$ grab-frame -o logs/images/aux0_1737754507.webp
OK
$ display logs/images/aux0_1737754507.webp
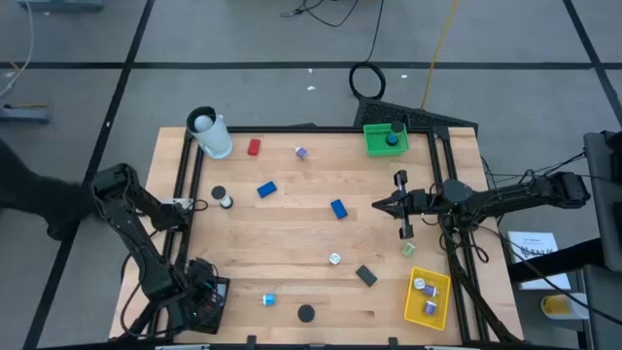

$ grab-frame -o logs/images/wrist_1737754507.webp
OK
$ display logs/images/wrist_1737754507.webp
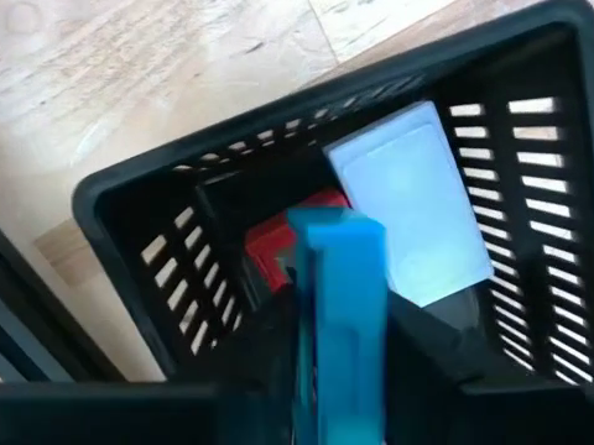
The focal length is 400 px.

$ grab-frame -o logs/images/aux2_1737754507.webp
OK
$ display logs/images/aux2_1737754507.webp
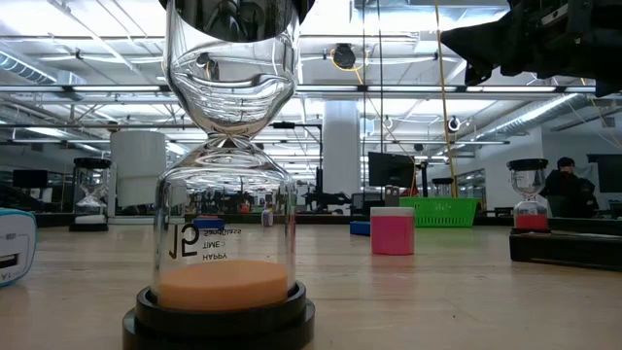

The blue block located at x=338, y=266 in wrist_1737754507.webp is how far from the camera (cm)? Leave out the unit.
7.7

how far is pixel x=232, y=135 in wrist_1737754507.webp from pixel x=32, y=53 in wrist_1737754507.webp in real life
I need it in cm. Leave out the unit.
8.2

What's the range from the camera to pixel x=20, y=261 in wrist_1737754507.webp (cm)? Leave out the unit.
12.9

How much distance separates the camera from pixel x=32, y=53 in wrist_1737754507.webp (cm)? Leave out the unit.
11.6

